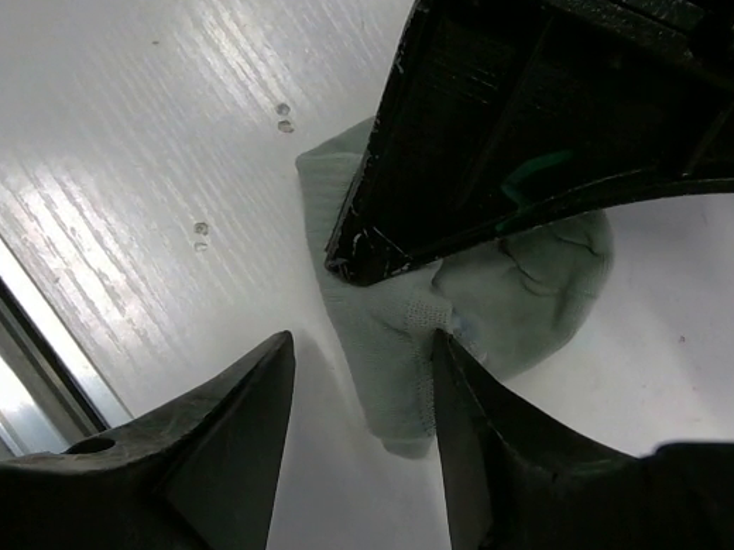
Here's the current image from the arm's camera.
what is distance of the spot at (443, 121) to the camera
Measure in mm. No need to be exact. Digits only. -> 118
Along the optical axis, what's the offset from the spot at (268, 447) to the spot at (92, 271)? Measure in mm. No need to be exact. Digits only. -> 34
Give the depth of the grey sock @ (525, 285) relative to the camera. Measure in mm. No need to be exact. Digits only. -> 166
Which is closer to where the photo was taken from, the spot at (347, 370) or the spot at (453, 416)? -> spot at (453, 416)
How far is the spot at (347, 370) away from the grey sock @ (525, 285)? Measure in mm. No need to be exact. Digits only. -> 59
how far apart the spot at (92, 271) and the spot at (268, 447)
Measure in mm. No need to be exact. Digits only. -> 75
Give the depth of the spot at (112, 100) relative to the camera. Measure in mm. No need to be exact. Digits only. -> 158
